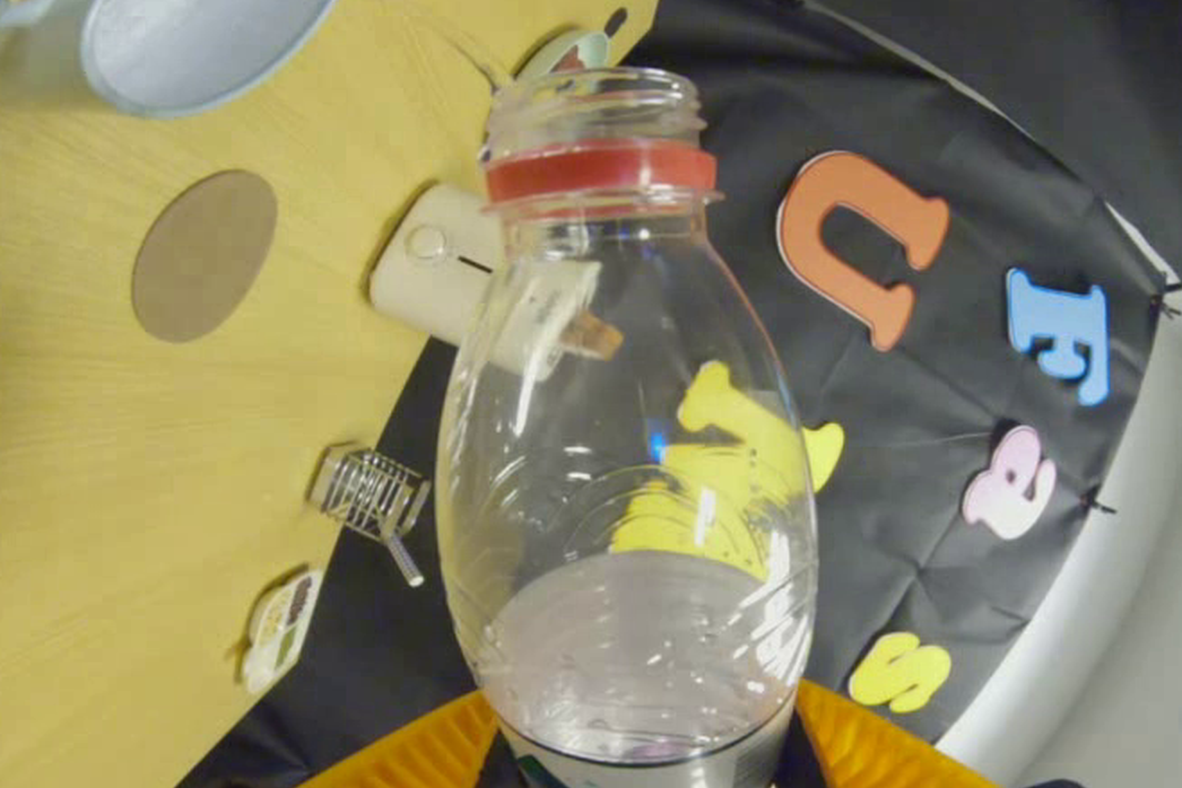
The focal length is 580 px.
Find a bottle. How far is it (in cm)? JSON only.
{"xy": [621, 483], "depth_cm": 8.2}
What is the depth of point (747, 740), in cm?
9.4
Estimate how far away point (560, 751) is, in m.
0.092
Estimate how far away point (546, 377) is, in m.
0.081
